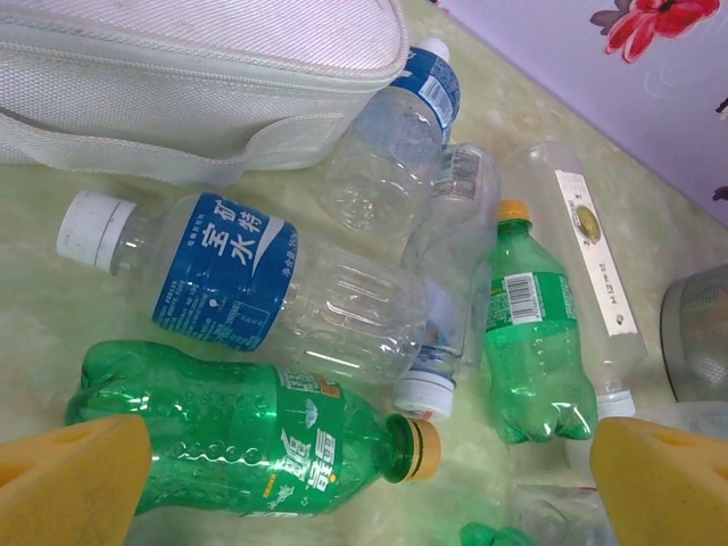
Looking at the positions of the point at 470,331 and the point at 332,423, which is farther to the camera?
the point at 470,331

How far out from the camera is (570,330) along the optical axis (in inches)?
10.63

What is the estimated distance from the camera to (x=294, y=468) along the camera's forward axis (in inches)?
6.58

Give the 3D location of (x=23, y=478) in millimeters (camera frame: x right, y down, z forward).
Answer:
(-49, 30, 64)

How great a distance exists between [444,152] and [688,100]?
0.374 metres

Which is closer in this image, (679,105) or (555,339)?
(555,339)

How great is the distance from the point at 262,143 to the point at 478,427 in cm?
21.5

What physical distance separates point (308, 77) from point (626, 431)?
17.5cm

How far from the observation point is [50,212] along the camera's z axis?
20.8 cm

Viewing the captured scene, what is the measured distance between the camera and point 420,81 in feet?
0.900

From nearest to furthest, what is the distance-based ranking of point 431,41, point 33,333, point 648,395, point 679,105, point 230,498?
1. point 230,498
2. point 33,333
3. point 431,41
4. point 648,395
5. point 679,105

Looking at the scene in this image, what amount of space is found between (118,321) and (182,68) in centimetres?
11.6

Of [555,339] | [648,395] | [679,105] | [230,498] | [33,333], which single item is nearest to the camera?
[230,498]

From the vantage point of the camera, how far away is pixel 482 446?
0.929 feet

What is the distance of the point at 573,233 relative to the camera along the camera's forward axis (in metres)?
0.311

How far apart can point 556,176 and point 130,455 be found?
318 mm

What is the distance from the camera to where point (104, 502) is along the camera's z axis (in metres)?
0.080

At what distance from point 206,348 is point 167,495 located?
0.240 ft

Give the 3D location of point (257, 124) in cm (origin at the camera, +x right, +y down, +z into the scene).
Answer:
(-5.0, -7.0, 21.0)

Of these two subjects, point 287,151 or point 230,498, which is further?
point 287,151

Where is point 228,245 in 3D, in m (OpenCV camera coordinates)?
(-0.054, -0.011, 0.178)

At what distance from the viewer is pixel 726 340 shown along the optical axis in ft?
1.225

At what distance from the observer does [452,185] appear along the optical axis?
0.280 m
